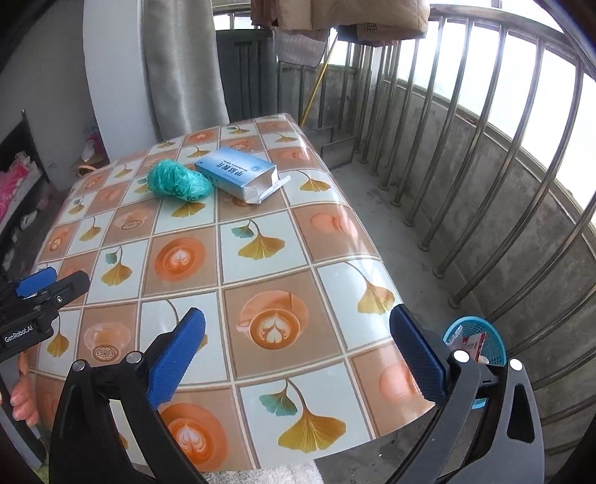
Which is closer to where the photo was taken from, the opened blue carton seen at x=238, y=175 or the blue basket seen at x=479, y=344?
The opened blue carton.
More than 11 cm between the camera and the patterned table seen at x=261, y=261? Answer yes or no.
Yes.
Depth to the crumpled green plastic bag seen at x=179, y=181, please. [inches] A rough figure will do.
11 in.
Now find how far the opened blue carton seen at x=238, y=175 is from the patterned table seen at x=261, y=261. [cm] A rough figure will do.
14 cm.
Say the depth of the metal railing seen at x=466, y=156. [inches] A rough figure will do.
24 in.
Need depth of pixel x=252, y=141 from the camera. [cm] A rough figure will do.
48 cm.
